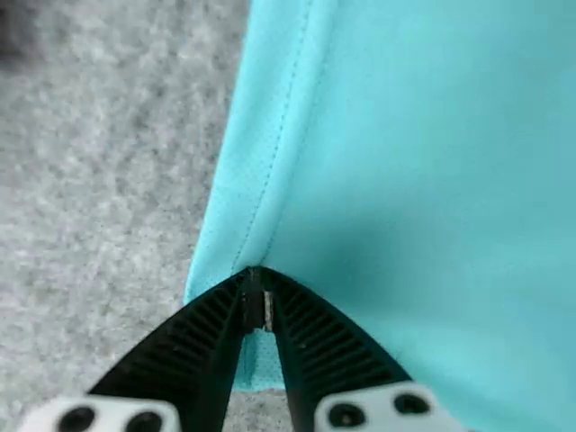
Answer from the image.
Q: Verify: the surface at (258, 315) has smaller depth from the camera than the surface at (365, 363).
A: No.
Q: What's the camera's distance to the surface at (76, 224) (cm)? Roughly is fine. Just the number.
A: 12
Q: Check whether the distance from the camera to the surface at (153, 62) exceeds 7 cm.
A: Yes.
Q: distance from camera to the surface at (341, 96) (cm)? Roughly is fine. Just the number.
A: 10
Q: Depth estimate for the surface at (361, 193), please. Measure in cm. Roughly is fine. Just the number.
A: 11
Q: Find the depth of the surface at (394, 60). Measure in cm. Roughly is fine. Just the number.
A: 10
